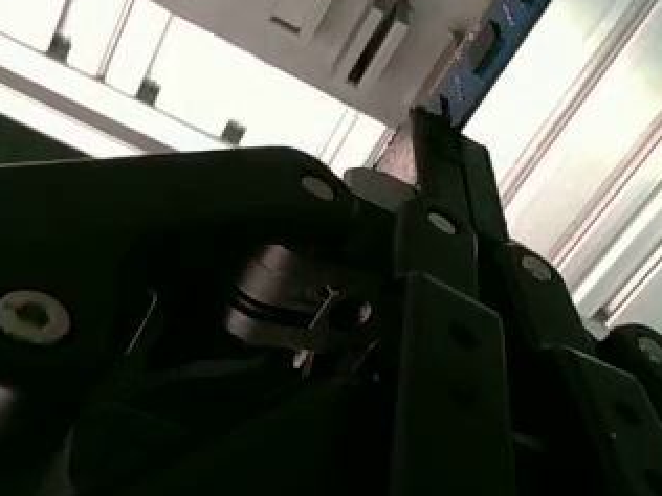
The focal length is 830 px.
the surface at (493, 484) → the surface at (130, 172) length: 5.4 cm.
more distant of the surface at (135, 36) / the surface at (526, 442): The surface at (135, 36).
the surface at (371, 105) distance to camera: 34.6 cm.
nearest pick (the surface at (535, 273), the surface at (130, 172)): The surface at (130, 172).
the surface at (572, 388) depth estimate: 9.5 cm.
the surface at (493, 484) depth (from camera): 7.5 cm.
